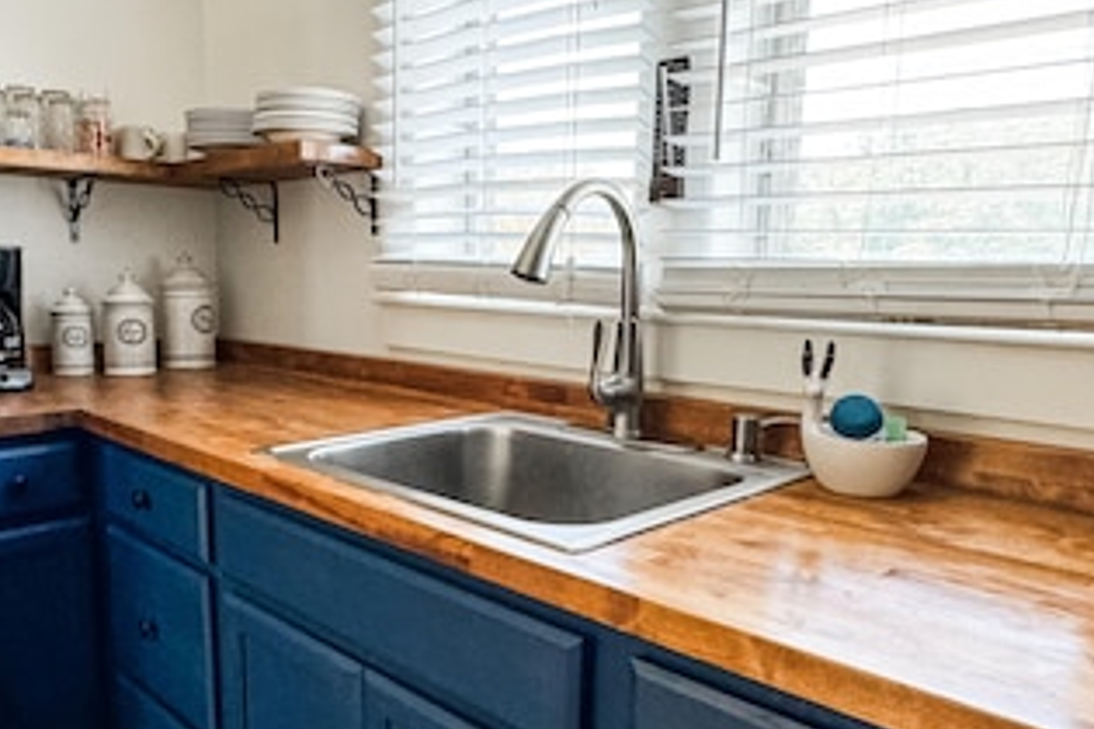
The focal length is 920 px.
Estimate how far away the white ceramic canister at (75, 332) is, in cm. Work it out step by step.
Opposite edges: (71, 288), (73, 376)
True span ≈ 21.1 cm
Span in pixels = sqrt((73 - 71)^2 + (376 - 288)^2) = 88 px
Distance from the camera = focal length * true span / span in pixels = 920 * 21.1 / 88 = 220.6 cm
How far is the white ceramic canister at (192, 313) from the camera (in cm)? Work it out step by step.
Opposite edges: (187, 256), (189, 370)
True span ≈ 28.9 cm
Span in pixels = sqrt((189 - 187)^2 + (370 - 256)^2) = 114 px
Distance from the camera = focal length * true span / span in pixels = 920 * 28.9 / 114 = 233.2 cm
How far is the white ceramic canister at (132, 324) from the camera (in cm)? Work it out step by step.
Opposite edges: (127, 272), (132, 376)
True span ≈ 25.2 cm
Span in pixels = sqrt((132 - 127)^2 + (376 - 272)^2) = 104 px
Distance from the camera = focal length * true span / span in pixels = 920 * 25.2 / 104 = 222.9 cm
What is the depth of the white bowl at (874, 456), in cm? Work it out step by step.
Opposite edges: (799, 439), (927, 455)
True span ≈ 15.9 cm
Span in pixels = sqrt((927 - 799)^2 + (455 - 439)^2) = 129 px
Distance from the camera = focal length * true span / span in pixels = 920 * 15.9 / 129 = 113.4 cm
